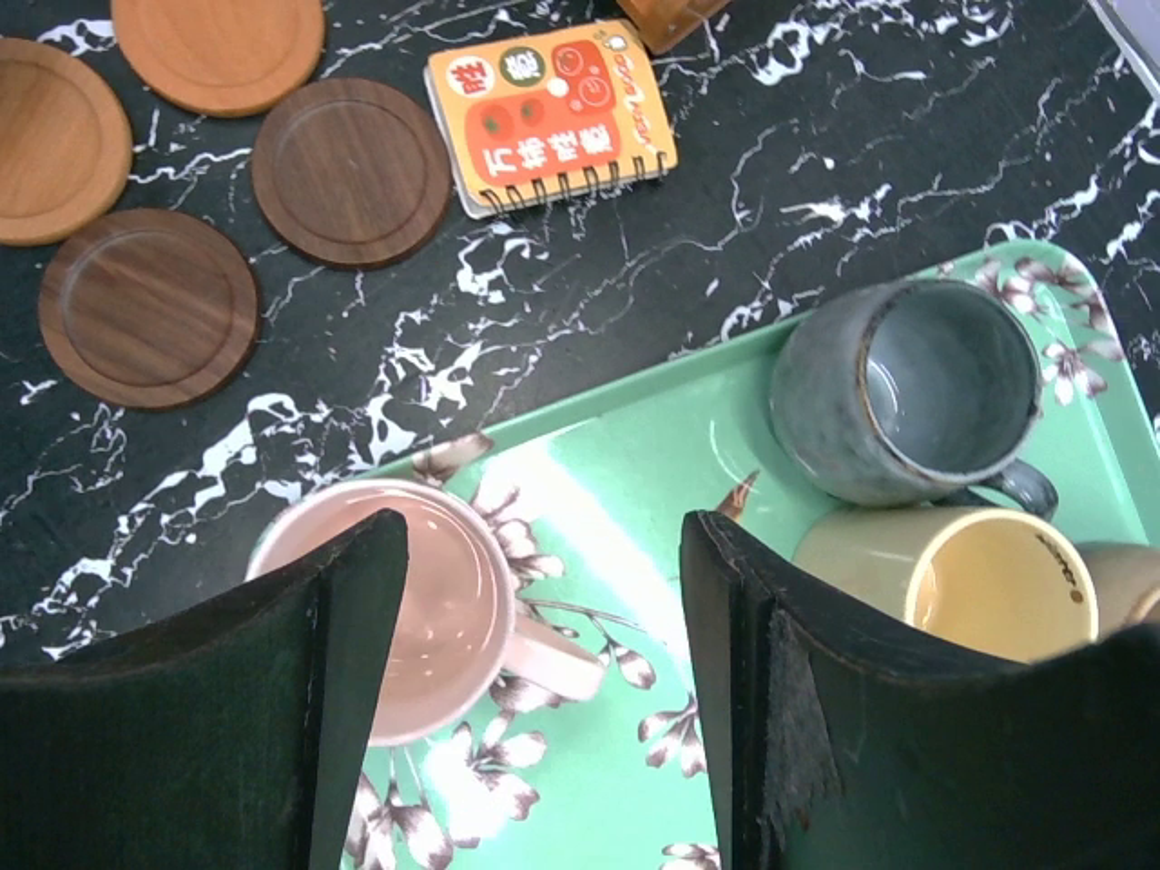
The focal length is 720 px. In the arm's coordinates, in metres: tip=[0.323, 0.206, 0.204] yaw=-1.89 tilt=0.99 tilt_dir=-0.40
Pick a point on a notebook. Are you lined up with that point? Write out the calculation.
Notebook: pixel (550, 116)
Where the gripper would land if lowered vertically: (502, 520)
Error right in the picture ~ 0.019 m
Error up in the picture ~ 0.191 m
Picture right, in the arm's axes = (cos(yaw), sin(yaw)) = (cos(-1.89), sin(-1.89)) = (-0.314, -0.949)
Picture up, in the arm's axes = (-sin(yaw), cos(yaw)) = (0.949, -0.314)
Move = error right * picture right + error up * picture up = 0.019 * (-0.314, -0.949) + 0.191 * (0.949, -0.314) = (0.175, -0.078) m
Target = tip + move = (0.323, 0.206) + (0.175, -0.078) = (0.498, 0.128) m
Length of the move = sqrt(0.175**2 + (-0.078)**2) = 0.192 m
Lined up (within 0.02 m)? 0.192 >= 0.02, so no
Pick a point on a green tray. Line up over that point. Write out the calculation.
Green tray: pixel (586, 484)
Where the gripper would land if lowered vertically: (502, 520)
Error right in the picture ~ 0.039 m
Error up in the picture ~ 0.017 m
Picture right, in the arm's axes = (cos(yaw), sin(yaw)) = (cos(-1.89), sin(-1.89)) = (-0.314, -0.949)
Picture up, in the arm's axes = (-sin(yaw), cos(yaw)) = (0.949, -0.314)
Move = error right * picture right + error up * picture up = 0.039 * (-0.314, -0.949) + 0.017 * (0.949, -0.314) = (0.004, -0.042) m
Target = tip + move = (0.323, 0.206) + (0.004, -0.042) = (0.327, 0.164) m
Length of the move = sqrt(0.004**2 + (-0.042)**2) = 0.042 m
Lined up before moving (within 0.02 m)? 0.042 >= 0.02, so no
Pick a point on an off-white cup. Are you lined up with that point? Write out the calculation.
Off-white cup: pixel (985, 579)
Where the gripper would land if lowered vertically: (502, 520)
Error right in the picture ~ 0.210 m
Error up in the picture ~ -0.026 m
Picture right, in the arm's axes = (cos(yaw), sin(yaw)) = (cos(-1.89), sin(-1.89)) = (-0.314, -0.949)
Picture up, in the arm's axes = (-sin(yaw), cos(yaw)) = (0.949, -0.314)
Move = error right * picture right + error up * picture up = 0.210 * (-0.314, -0.949) + (-0.026) * (0.949, -0.314) = (-0.091, -0.191) m
Target = tip + move = (0.323, 0.206) + (-0.091, -0.191) = (0.232, 0.015) m
Length of the move = sqrt((-0.091)**2 + (-0.191)**2) = 0.212 m
Lined up (within 0.02 m)? 0.212 >= 0.02, so no
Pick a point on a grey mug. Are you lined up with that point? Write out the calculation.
Grey mug: pixel (908, 385)
Where the gripper would land if lowered vertically: (502, 520)
Error right in the picture ~ 0.193 m
Error up in the picture ~ 0.065 m
Picture right, in the arm's axes = (cos(yaw), sin(yaw)) = (cos(-1.89), sin(-1.89)) = (-0.314, -0.949)
Picture up, in the arm's axes = (-sin(yaw), cos(yaw)) = (0.949, -0.314)
Move = error right * picture right + error up * picture up = 0.193 * (-0.314, -0.949) + 0.065 * (0.949, -0.314) = (0.001, -0.204) m
Target = tip + move = (0.323, 0.206) + (0.001, -0.204) = (0.324, 0.002) m
Length of the move = sqrt(0.001**2 + (-0.204)**2) = 0.204 m
Lined up (within 0.02 m)? 0.204 >= 0.02, so no
